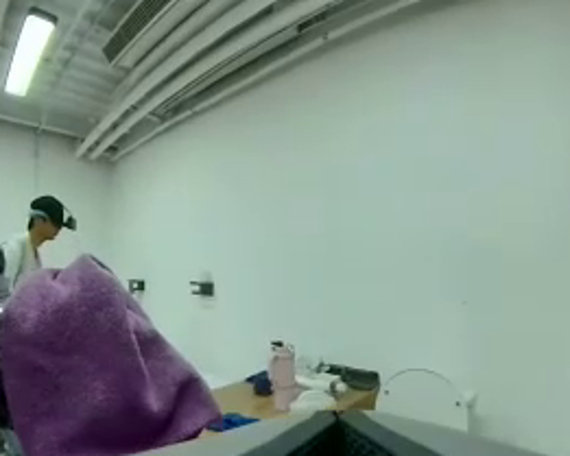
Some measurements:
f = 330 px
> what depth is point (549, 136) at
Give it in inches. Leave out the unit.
39.6
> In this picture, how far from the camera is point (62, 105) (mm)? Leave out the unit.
3328
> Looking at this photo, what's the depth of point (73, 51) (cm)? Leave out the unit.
244.4
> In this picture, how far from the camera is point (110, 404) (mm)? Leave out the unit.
163
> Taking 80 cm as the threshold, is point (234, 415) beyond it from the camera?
Yes.
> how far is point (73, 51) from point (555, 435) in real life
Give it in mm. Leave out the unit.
3944
